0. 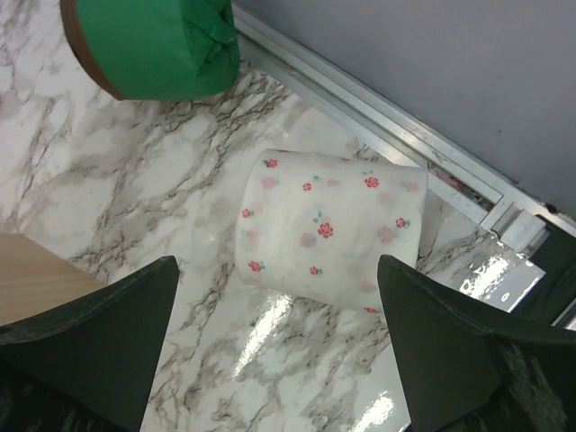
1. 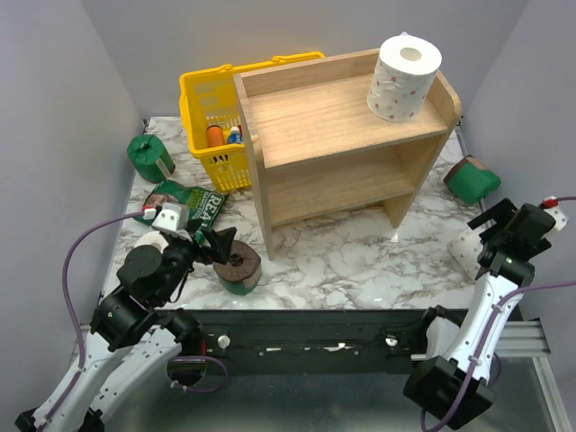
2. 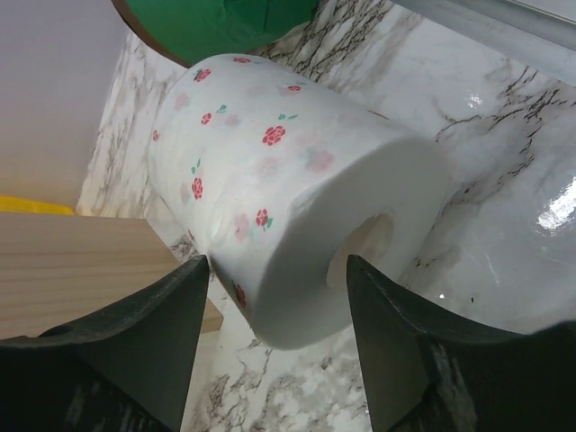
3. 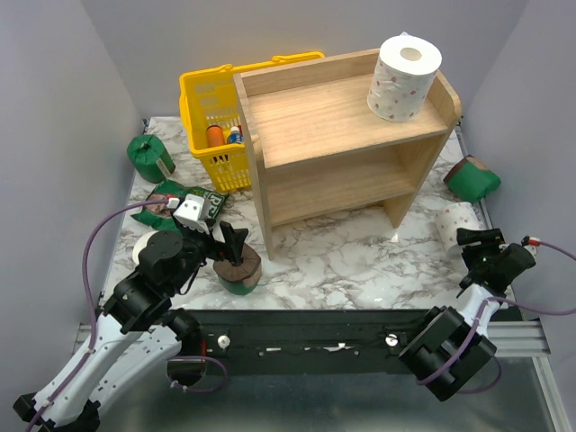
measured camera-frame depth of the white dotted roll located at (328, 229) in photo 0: 217 millimetres
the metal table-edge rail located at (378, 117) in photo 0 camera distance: 336 millimetres
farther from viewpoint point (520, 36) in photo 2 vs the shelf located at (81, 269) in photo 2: the shelf located at (81, 269) in photo 2
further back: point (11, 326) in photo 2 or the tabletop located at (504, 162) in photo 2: point (11, 326) in photo 2
